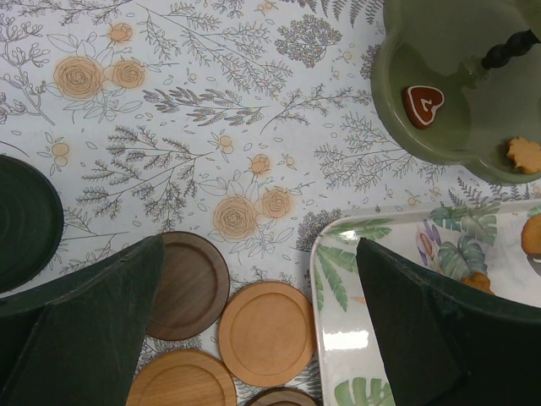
Please report the distance between the lens and pixel (478, 195). Reply in plain English. Estimated at 36.5 centimeters.
Is pixel (230, 85) at less than 20 centimeters from the camera? no
how much behind pixel (155, 316) is pixel (345, 166)
Reply in plain English. It's 6.2 centimeters deeper.
Check which of pixel (81, 389) and pixel (73, 46) is farther from the camera. Reply in plain English. Pixel (73, 46) is the more distant one.
What depth does the camera see pixel (307, 340) at? Reply in plain English. Close to 29.3 centimeters.
Estimate the distance that separates pixel (81, 389) and pixel (155, 316). Reply in plain English. Roughly 19.4 centimeters.
Between pixel (345, 166) and pixel (230, 85), what's the distance? Reply in plain English. Around 13.7 centimeters, point to point.
